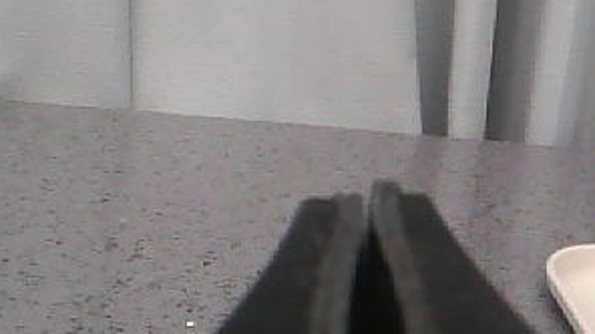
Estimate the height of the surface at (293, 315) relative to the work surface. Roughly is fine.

139 millimetres

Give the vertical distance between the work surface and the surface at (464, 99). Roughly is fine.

23 millimetres

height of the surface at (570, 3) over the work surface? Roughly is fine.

93 millimetres

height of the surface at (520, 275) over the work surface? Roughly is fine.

0 millimetres

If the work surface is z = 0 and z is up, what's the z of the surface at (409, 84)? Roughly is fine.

31 millimetres

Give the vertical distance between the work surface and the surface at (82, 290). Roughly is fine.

0 millimetres

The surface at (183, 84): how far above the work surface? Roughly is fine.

19 millimetres

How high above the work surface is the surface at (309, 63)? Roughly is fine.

40 millimetres

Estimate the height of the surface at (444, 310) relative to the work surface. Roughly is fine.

140 millimetres

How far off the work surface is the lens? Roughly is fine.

179 millimetres

